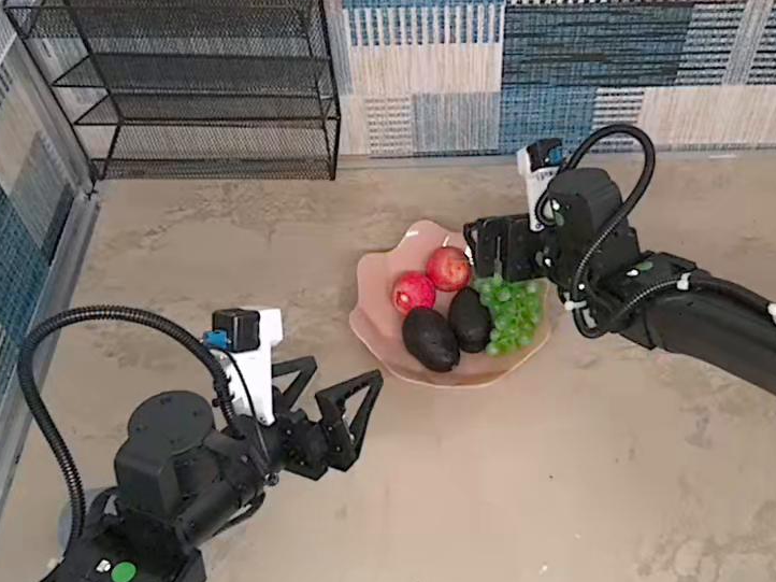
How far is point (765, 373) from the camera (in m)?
0.60
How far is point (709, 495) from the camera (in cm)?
90.5
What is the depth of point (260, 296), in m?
1.09
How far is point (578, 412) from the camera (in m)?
0.97
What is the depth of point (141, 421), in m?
0.56
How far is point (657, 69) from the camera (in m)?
1.16
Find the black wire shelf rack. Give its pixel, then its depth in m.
(159, 58), 1.124 m
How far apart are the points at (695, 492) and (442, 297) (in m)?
0.38
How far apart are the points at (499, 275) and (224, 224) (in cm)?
48.6
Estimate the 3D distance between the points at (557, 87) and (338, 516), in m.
0.66
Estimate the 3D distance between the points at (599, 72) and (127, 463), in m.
0.85
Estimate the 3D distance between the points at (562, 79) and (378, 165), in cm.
30.9
